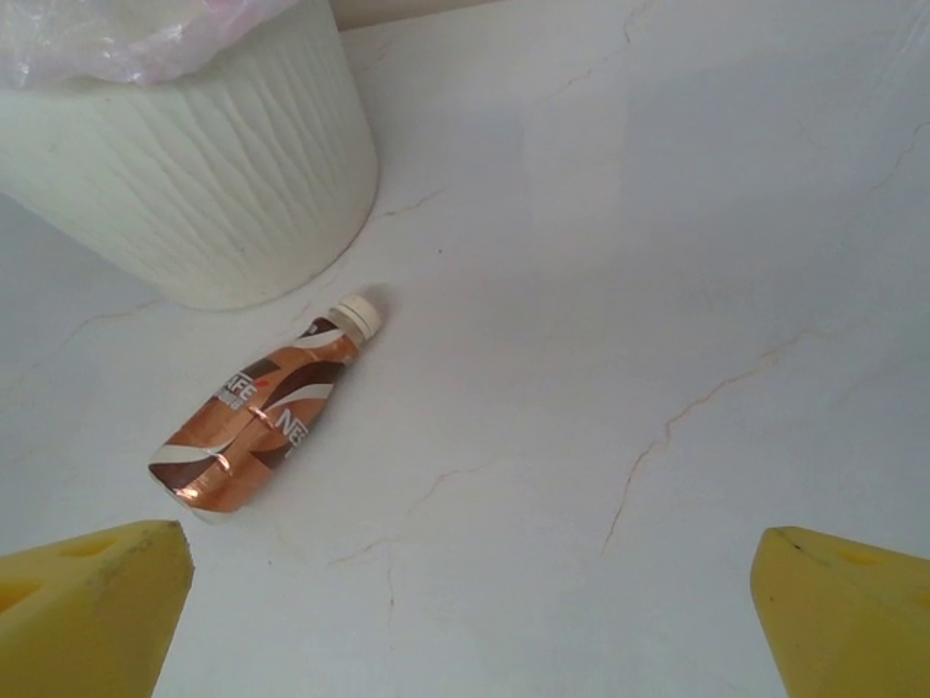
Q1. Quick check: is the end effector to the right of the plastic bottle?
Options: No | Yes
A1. Yes

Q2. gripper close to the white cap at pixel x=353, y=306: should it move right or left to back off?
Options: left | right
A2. right

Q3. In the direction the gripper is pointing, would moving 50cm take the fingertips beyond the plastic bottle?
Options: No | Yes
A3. Yes

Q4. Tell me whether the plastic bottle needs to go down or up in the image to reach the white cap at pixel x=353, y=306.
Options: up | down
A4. up

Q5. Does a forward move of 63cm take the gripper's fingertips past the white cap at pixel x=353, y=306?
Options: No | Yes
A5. Yes

